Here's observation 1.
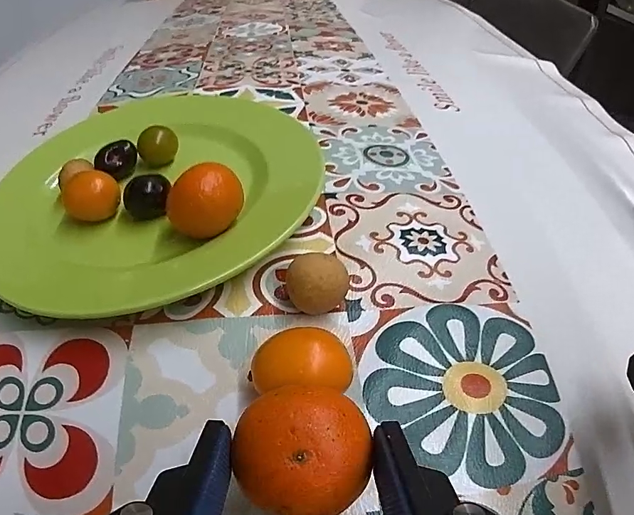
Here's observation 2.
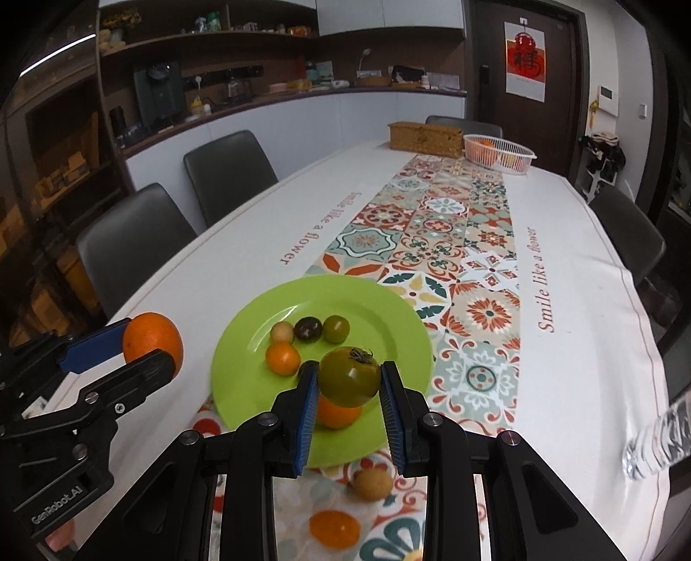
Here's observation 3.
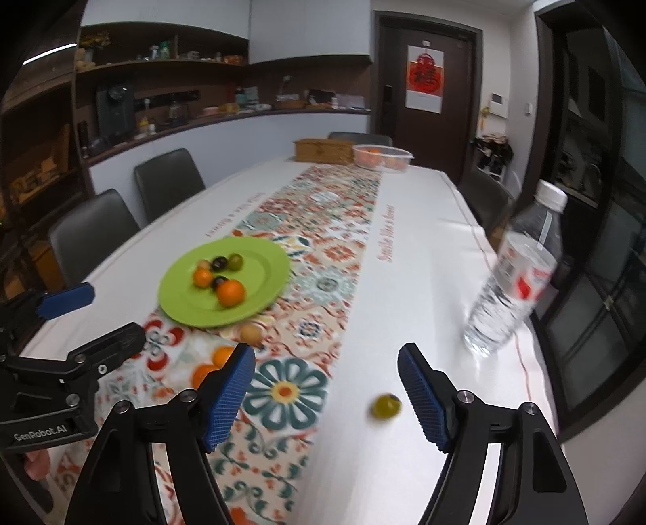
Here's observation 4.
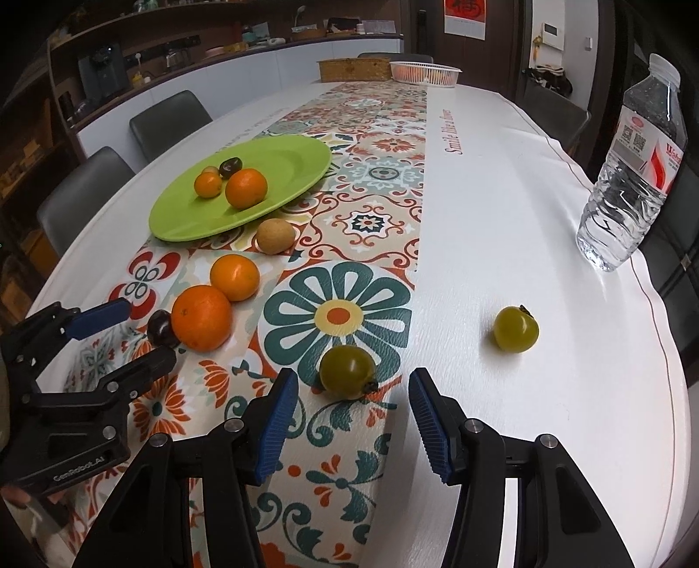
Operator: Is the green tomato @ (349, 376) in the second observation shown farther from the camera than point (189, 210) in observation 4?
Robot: No
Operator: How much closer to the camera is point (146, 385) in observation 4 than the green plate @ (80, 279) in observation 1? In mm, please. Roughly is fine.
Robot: 83 millimetres
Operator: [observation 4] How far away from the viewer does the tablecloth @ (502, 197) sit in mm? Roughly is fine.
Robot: 236 millimetres
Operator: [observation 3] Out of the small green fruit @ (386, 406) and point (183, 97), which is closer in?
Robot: The small green fruit @ (386, 406)
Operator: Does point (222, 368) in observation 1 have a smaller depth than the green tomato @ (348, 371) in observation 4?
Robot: No
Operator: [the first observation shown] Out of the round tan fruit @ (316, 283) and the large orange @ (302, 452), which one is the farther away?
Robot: The round tan fruit
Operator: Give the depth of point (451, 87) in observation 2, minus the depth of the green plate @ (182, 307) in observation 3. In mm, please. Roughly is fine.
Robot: 1041 millimetres
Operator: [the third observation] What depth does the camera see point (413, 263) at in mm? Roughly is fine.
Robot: 428 millimetres
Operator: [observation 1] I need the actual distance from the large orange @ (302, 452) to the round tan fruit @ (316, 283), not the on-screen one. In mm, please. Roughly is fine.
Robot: 92 millimetres
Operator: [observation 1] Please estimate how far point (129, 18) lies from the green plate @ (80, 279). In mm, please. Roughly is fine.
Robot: 718 millimetres
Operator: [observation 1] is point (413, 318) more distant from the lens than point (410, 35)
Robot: No
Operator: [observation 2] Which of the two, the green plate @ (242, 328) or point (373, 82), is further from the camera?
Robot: Point (373, 82)
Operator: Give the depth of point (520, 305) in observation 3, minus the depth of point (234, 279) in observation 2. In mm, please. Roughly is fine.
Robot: -170 millimetres
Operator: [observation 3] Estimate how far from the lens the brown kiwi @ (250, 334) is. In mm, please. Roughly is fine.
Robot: 276 millimetres
